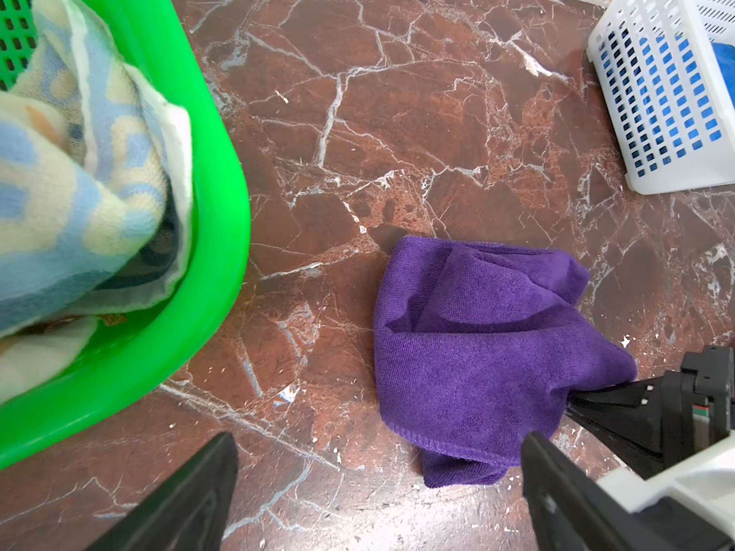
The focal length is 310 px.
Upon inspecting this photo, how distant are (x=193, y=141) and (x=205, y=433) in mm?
153

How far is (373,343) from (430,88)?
0.224m

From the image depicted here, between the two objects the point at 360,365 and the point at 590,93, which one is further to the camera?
the point at 590,93

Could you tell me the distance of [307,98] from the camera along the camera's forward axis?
9.65 inches

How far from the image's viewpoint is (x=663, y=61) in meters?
0.286

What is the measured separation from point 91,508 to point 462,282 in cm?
24.1

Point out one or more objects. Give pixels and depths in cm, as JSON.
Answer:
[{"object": "crumpled purple towel", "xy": [474, 343], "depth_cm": 20.0}]

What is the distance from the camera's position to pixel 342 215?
237 millimetres

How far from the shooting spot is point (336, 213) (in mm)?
236

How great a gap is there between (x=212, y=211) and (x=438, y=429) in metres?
0.171

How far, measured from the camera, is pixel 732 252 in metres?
0.396

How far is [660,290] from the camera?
33.6cm

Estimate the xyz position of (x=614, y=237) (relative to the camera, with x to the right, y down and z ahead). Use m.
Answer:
(0.271, -0.039, 0.328)

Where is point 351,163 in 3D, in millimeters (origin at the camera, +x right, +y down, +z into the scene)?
(-12, -84, 247)

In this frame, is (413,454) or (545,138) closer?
(413,454)

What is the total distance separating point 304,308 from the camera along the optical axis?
0.711 feet

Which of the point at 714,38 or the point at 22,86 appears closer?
the point at 22,86

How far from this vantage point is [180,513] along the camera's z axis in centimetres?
7.2
